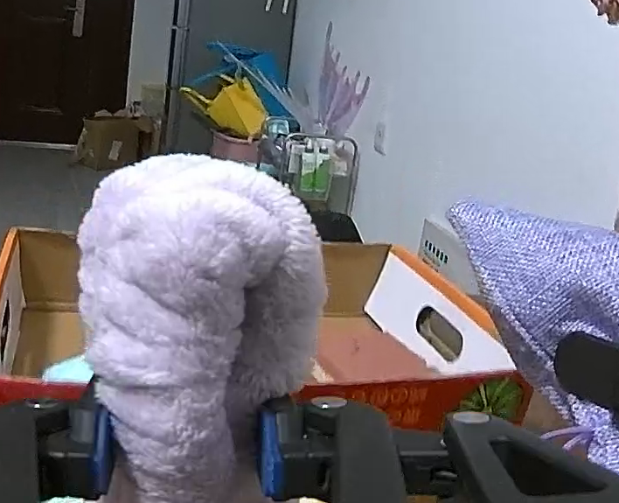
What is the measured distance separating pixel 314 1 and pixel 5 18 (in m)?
2.614

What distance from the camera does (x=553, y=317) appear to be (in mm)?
206

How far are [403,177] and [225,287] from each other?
1.703 meters

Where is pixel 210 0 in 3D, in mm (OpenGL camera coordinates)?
(-419, 1121, -2757)

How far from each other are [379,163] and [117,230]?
1.857 meters

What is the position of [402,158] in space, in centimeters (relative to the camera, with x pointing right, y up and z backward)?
(25.9, 25.0, -177.9)

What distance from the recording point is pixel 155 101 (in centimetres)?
435.0

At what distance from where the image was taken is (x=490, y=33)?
1.345 meters

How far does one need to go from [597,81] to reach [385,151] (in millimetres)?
921

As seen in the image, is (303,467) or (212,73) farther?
(212,73)

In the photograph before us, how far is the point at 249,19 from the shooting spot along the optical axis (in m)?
2.844

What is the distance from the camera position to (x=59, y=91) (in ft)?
14.116

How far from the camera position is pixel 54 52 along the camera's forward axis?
419.5 cm

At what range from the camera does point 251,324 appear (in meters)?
0.116

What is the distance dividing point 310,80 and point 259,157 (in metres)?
0.526

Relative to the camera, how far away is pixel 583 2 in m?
1.035

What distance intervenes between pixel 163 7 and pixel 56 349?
435.6 cm

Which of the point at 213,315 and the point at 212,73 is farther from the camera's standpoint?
the point at 212,73

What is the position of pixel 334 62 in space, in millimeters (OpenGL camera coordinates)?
(104, 686, -2335)

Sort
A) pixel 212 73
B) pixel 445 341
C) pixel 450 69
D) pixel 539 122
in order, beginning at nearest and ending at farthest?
1. pixel 445 341
2. pixel 539 122
3. pixel 450 69
4. pixel 212 73

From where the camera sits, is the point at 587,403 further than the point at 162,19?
No

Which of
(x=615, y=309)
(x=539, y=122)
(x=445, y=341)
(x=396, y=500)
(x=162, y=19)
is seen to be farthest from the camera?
(x=162, y=19)

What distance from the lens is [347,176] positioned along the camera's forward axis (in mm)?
2087
